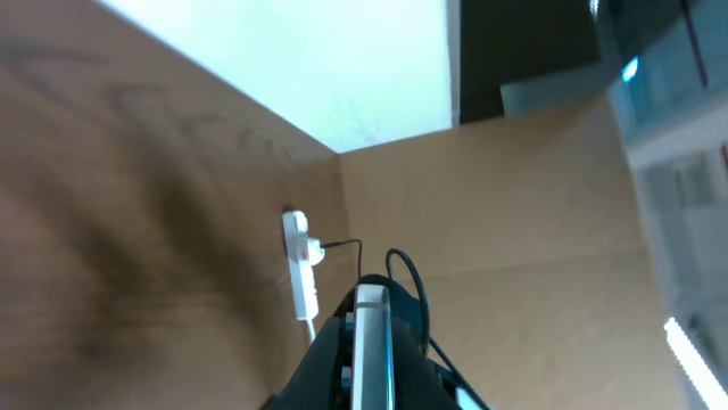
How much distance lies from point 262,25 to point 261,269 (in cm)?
36.4

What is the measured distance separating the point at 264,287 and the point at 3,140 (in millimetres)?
393

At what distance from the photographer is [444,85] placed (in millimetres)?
747

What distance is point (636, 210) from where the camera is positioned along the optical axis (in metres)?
0.902

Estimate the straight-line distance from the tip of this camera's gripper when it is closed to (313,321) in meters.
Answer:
0.700

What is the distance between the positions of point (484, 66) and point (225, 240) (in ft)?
2.323

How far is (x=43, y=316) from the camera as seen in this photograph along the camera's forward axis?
0.284 metres

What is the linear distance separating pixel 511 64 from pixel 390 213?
50.6 cm

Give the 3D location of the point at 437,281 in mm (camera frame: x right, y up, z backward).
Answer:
(198, -215, -1038)

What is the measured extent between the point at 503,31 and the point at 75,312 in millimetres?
816

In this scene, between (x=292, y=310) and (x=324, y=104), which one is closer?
(x=292, y=310)

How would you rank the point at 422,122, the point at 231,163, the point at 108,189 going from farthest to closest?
the point at 422,122, the point at 231,163, the point at 108,189

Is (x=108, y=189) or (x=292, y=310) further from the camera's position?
(x=292, y=310)

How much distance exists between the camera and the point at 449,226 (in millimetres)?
1041

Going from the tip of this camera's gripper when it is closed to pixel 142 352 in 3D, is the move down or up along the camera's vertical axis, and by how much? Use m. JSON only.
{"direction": "down", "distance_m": 0.112}

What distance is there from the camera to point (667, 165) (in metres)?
2.808

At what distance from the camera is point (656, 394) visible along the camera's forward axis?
863 mm

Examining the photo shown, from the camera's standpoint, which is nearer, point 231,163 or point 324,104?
point 231,163

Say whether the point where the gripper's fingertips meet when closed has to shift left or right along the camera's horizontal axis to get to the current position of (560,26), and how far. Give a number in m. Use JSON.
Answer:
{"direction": "right", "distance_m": 0.413}

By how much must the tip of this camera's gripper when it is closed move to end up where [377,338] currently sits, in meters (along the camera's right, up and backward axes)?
(0.003, 0.007, 0.022)

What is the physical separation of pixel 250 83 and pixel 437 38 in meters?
0.312

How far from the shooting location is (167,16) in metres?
0.428

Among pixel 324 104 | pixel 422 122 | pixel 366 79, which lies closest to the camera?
pixel 366 79

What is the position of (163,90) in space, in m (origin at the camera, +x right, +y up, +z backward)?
(-0.253, 0.142, -0.456)

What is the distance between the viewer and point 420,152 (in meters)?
1.085

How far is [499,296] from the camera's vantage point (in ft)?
3.234

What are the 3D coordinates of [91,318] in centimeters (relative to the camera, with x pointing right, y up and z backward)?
(-24.0, -9.8, -31.8)
